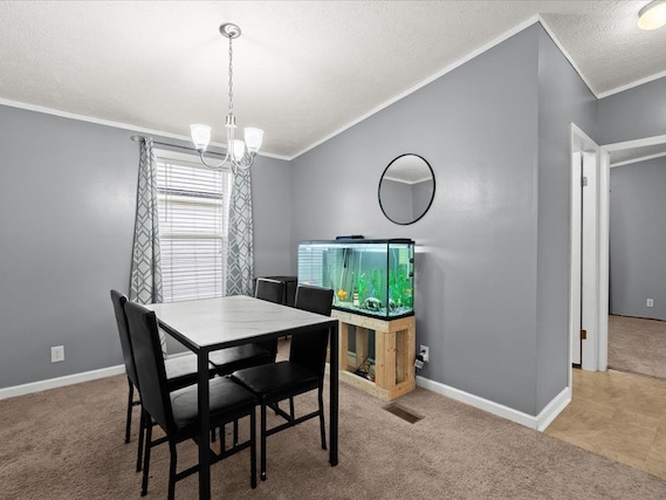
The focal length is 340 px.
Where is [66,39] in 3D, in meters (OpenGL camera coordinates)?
(-1.62, 1.29, -2.14)

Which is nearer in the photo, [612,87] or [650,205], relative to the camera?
[612,87]

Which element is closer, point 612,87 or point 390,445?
point 390,445

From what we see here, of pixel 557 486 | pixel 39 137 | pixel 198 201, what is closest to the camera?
pixel 557 486

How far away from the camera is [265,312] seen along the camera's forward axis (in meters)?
2.11

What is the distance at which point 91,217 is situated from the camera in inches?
127

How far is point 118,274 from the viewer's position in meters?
3.35

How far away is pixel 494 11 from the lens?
6.20 feet

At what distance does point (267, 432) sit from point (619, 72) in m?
3.49

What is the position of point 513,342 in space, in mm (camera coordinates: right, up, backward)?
(1187, -608, -2148)

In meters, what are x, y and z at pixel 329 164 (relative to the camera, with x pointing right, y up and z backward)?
(-0.03, 0.97, -3.83)

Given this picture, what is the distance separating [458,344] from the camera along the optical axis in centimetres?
246

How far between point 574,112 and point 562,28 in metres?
0.67

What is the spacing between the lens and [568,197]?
2383 millimetres

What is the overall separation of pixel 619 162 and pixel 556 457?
16.8 feet

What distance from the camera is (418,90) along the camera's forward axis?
8.94ft

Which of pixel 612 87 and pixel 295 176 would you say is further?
pixel 295 176

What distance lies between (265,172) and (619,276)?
5.64 meters

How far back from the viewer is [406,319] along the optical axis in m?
2.63

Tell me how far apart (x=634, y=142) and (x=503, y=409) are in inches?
94.2

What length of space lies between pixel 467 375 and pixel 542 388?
478 mm

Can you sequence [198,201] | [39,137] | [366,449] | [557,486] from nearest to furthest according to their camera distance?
[557,486], [366,449], [39,137], [198,201]

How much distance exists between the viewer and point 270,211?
440cm
